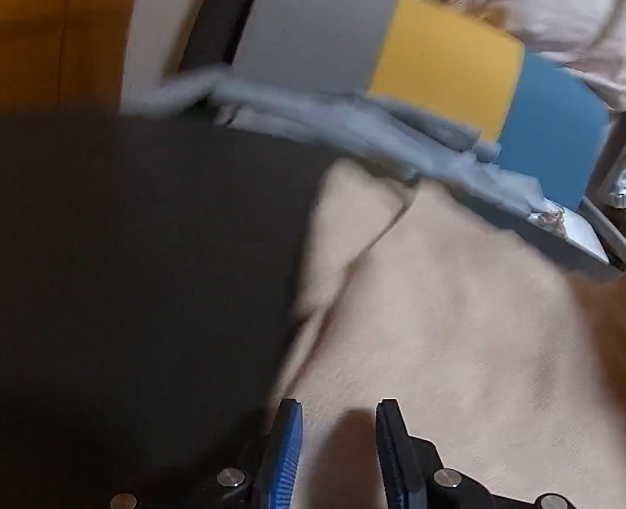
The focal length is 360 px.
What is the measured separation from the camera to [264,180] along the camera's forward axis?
32.6 centimetres

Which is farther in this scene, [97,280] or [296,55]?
[296,55]

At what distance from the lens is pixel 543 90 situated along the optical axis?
32.80 inches

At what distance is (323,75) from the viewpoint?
0.88 metres

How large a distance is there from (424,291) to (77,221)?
240 mm

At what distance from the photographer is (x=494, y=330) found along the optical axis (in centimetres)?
18.6

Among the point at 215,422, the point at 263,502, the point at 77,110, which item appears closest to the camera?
the point at 263,502

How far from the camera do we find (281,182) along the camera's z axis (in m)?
0.33

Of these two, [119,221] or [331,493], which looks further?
[119,221]

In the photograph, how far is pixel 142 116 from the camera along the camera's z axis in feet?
1.41

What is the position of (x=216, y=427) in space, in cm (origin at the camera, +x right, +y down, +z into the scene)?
(-4.1, 6.9, 13.1)

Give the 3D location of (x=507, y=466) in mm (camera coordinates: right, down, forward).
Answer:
(85, 90, 121)

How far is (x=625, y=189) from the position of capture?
1025mm

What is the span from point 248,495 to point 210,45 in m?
1.13

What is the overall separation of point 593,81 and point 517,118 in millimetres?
421

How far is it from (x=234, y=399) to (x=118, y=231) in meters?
0.15

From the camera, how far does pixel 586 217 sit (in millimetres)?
914
